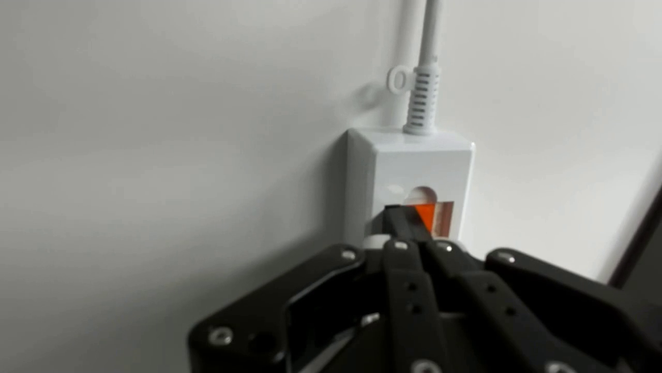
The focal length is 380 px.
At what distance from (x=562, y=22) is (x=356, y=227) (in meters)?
0.151

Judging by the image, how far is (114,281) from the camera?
181 millimetres

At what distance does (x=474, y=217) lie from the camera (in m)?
0.227

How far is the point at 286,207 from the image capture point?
19.1cm

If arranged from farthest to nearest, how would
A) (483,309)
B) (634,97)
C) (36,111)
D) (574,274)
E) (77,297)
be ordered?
1. (634,97)
2. (77,297)
3. (36,111)
4. (574,274)
5. (483,309)

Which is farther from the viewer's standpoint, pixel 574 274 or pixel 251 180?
pixel 251 180

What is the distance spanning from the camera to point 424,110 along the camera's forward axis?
0.172 m

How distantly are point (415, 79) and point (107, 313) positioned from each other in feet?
0.605

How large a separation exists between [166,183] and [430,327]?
13.6 cm

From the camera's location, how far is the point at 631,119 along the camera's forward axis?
0.235 m

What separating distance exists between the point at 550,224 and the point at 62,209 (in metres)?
0.271

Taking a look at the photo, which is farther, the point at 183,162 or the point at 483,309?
the point at 183,162

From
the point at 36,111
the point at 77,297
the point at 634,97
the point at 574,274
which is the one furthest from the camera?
the point at 634,97

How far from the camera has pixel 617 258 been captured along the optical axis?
0.280 metres

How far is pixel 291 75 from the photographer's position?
6.67 inches

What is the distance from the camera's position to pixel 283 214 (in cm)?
19.2

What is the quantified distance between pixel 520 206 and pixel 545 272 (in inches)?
5.27

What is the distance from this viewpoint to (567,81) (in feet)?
0.692

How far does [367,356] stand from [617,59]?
23.0 cm

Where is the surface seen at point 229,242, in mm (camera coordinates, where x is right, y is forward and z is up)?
(-52, 189, -27)

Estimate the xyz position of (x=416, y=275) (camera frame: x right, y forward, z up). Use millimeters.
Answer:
(23, 103, -24)

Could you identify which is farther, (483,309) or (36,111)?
(36,111)

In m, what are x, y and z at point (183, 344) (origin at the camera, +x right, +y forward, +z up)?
(-0.032, 0.081, -0.033)
